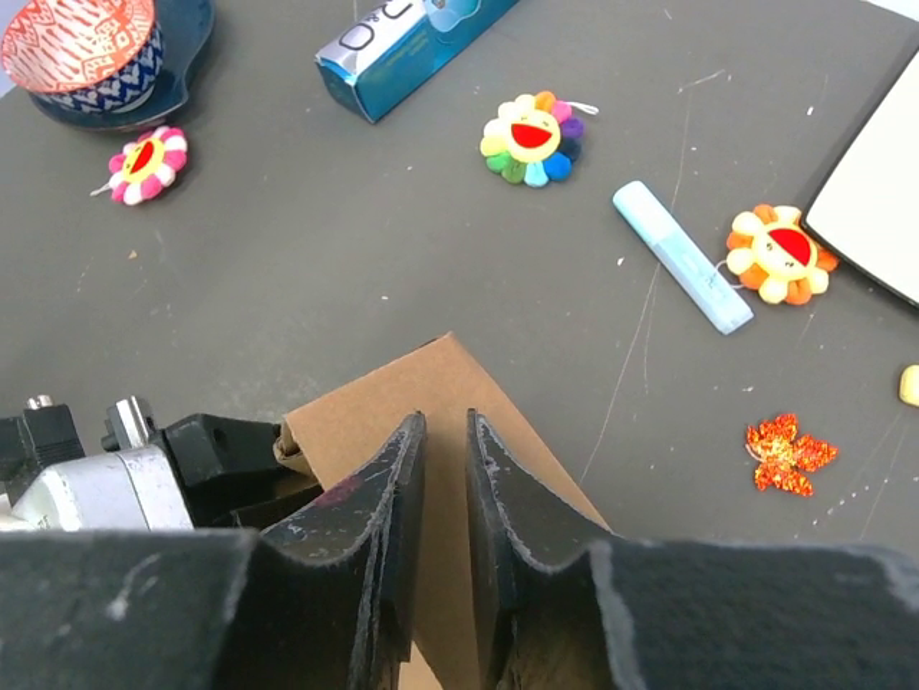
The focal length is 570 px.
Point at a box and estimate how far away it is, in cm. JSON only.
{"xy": [407, 39], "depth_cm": 41.3}
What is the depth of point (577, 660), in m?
0.039
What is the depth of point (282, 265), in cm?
39.9
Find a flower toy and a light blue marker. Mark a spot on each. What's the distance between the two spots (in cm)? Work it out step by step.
Flower toy: pixel (777, 262), depth ≈ 34.2 cm
Light blue marker: pixel (639, 207), depth ≈ 36.8 cm
Difference across the image ≈ 8.6 cm
Depth difference = 36.8 - 34.2 = 2.6 cm
Distance = √(difference across the image² + depth difference²) = √(8.6² + 2.6²) = 9.0 cm
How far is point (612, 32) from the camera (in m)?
0.444
